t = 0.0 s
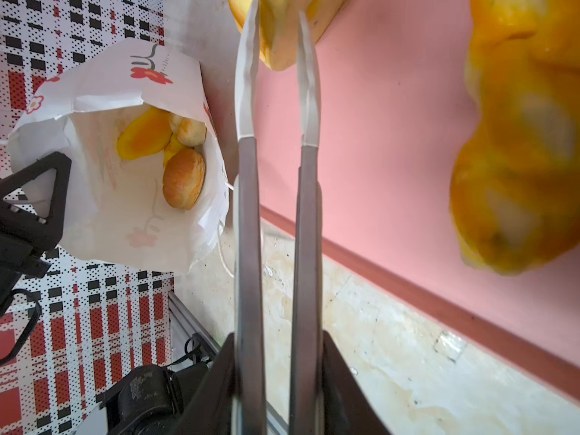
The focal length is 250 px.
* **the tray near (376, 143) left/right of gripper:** right
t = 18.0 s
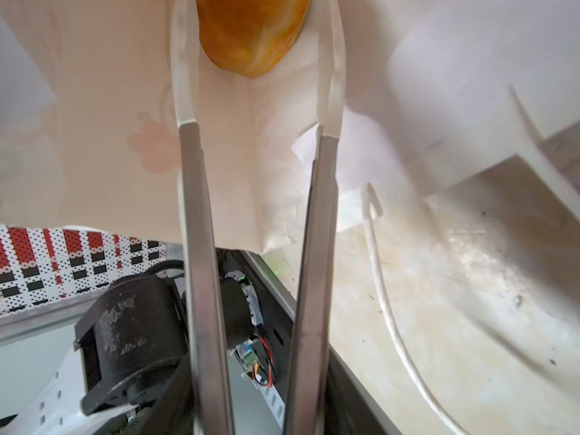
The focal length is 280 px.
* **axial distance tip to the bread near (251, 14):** 10.3 cm
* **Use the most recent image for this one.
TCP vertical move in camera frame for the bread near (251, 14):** up
